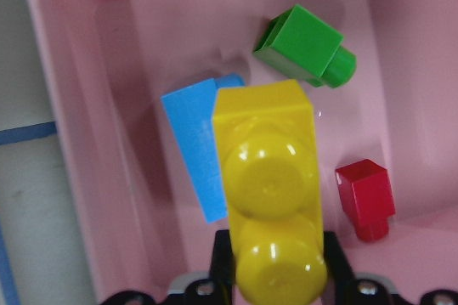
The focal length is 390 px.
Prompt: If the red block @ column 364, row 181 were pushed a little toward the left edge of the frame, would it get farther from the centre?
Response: no

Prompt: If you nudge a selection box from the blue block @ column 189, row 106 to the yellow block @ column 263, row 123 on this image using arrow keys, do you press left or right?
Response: right

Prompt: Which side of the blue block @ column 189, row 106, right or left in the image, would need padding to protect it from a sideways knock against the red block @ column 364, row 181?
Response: right

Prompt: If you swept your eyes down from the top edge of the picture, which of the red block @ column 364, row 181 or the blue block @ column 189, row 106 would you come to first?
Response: the blue block

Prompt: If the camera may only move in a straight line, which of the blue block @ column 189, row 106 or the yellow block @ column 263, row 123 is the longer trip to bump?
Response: the blue block

